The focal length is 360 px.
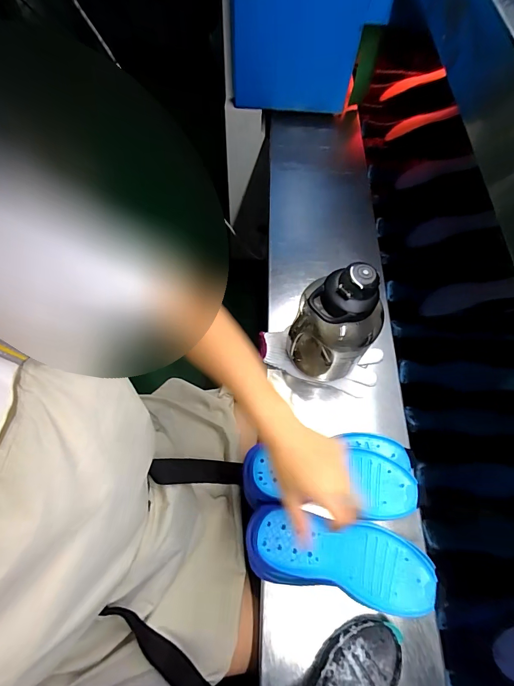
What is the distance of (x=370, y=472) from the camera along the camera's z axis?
53.3 centimetres

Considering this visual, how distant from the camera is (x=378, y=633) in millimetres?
470

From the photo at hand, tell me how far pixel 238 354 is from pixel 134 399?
0.108 metres

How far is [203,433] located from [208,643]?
27.3 centimetres

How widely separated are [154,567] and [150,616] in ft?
0.257

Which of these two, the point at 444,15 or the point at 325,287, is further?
the point at 444,15

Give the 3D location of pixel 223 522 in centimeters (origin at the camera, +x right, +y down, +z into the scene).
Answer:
(-5.1, 27.5, 55.3)

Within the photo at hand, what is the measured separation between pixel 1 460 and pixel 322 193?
90.3 centimetres

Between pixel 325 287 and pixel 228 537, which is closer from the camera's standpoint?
pixel 325 287

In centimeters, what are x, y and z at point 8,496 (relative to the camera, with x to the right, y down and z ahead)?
(-12.8, 7.9, 18.6)

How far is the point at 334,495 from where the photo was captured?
1.106 feet

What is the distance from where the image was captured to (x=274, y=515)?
1.567ft

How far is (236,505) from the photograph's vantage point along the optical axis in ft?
1.897

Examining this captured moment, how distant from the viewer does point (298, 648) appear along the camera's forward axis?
1.960 ft

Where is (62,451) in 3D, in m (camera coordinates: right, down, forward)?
(-0.116, 0.065, 0.216)

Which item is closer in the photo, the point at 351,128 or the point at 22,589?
the point at 22,589

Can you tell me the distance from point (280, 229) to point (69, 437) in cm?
72.6

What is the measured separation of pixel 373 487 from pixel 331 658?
0.698 feet

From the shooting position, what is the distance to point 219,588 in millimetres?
511

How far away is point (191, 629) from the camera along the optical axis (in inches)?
18.49

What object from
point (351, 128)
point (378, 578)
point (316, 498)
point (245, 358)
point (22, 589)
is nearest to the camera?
point (22, 589)

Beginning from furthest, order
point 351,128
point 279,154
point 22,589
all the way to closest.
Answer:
point 351,128, point 279,154, point 22,589

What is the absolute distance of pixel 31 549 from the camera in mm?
196
